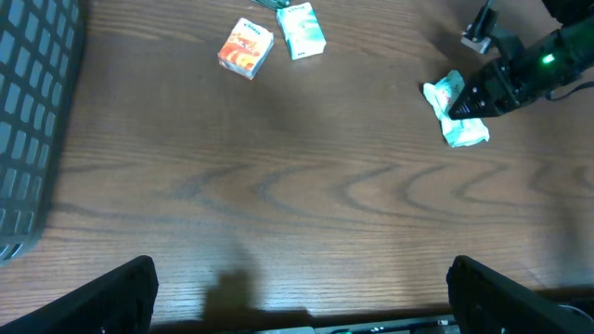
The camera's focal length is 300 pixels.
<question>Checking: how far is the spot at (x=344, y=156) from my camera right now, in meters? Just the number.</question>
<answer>0.441</answer>
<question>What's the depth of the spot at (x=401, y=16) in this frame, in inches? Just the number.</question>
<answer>20.2</answer>
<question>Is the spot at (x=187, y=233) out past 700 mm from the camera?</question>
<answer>nope</answer>
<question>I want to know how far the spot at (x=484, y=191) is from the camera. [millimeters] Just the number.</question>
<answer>472</answer>
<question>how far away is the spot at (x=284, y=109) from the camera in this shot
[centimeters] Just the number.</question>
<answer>43.8</answer>
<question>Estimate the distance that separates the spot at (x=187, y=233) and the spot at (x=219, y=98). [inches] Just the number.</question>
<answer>7.4</answer>
